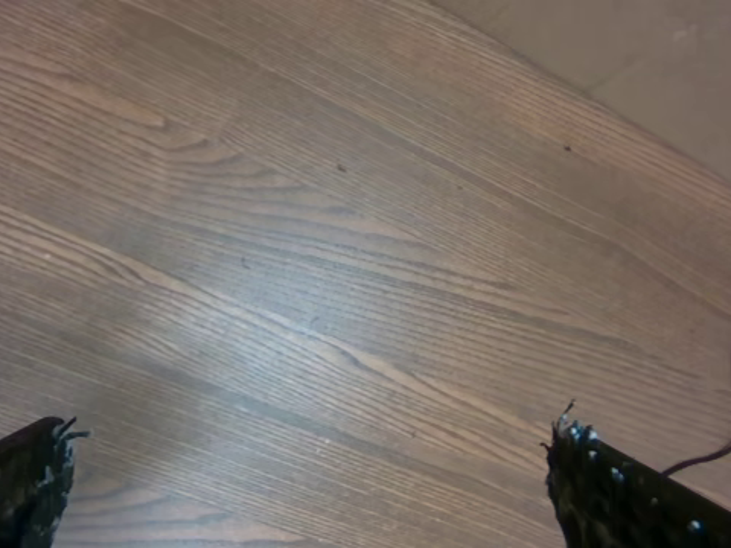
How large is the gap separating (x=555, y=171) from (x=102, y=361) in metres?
0.49

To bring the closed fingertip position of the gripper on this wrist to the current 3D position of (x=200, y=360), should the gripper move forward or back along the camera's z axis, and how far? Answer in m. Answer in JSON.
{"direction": "forward", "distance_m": 0.300}

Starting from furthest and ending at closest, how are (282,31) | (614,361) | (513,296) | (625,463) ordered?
1. (614,361)
2. (513,296)
3. (282,31)
4. (625,463)

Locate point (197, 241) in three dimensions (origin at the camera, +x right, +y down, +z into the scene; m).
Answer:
(-0.143, -0.028, 0.407)

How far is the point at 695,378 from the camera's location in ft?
1.98

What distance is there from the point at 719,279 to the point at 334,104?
0.52 m

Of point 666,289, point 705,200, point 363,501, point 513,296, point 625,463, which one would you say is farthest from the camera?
point 705,200

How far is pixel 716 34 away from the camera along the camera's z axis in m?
0.49

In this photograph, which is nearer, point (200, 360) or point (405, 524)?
point (200, 360)

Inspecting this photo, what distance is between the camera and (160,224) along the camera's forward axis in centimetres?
39.7

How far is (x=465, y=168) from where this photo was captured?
20.55 inches

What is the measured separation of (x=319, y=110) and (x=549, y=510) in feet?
1.48

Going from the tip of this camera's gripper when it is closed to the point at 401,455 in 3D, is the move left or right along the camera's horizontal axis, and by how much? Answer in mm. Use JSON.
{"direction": "right", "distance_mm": 41}

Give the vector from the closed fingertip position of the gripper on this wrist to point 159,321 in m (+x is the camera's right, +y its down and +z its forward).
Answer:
(-0.157, 0.005, 0.291)

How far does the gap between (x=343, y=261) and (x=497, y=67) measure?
289mm

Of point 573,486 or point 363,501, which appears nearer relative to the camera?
point 573,486

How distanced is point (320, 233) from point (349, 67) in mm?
172

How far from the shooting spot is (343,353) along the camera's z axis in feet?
1.45

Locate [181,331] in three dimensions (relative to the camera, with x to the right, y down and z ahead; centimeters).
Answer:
(-15.0, 4.7, 39.2)

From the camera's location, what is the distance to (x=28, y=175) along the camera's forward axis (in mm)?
363

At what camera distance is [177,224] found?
40.2 centimetres

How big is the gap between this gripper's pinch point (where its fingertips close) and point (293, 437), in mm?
341

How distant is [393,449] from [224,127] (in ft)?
1.07

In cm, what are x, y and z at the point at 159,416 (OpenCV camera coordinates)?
(-16.3, 11.3, 37.6)

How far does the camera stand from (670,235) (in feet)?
2.04

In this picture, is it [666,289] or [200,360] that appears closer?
[200,360]

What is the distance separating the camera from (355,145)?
0.48 metres
